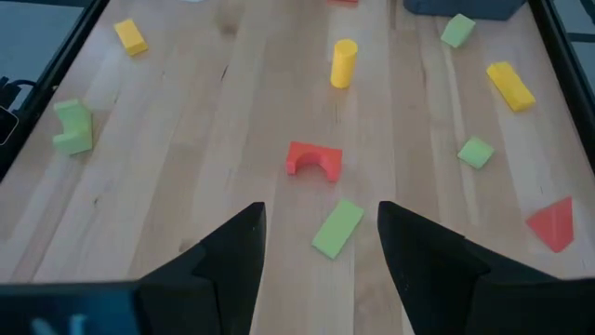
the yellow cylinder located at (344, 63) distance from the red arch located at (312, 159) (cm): 13
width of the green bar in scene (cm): 3
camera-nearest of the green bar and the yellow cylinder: green bar
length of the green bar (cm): 6
